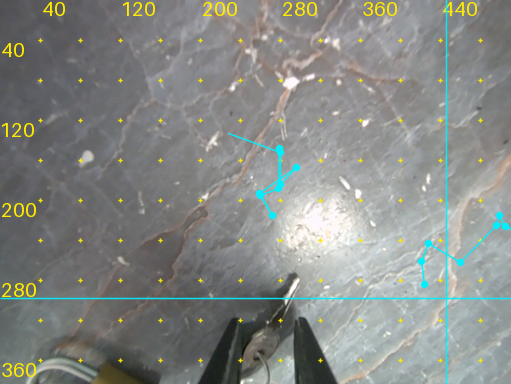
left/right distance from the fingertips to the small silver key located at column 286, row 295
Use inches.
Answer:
Right by 0.4 in.
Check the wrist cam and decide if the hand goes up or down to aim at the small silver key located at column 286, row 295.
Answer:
Up.
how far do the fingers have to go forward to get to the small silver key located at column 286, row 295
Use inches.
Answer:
0.4 in.
